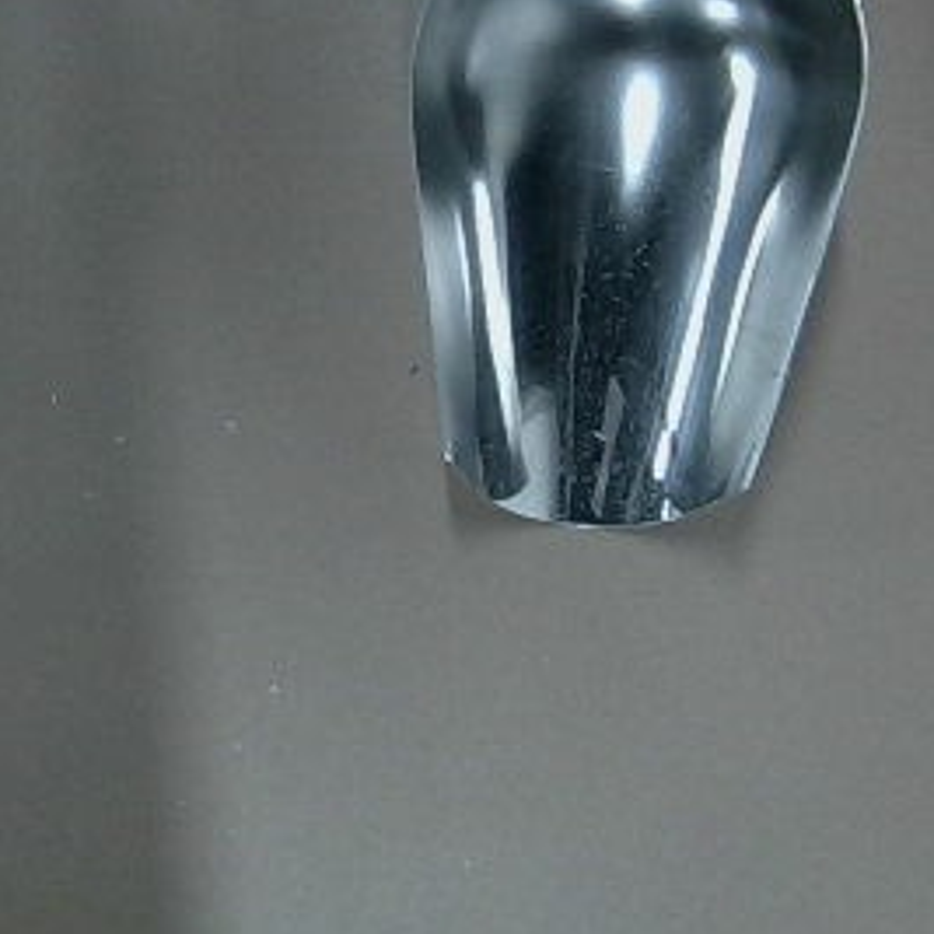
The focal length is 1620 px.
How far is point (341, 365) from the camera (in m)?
0.38
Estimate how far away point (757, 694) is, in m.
0.38
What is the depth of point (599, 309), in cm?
35.4
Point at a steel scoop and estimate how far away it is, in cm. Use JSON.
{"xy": [641, 190], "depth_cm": 34.9}
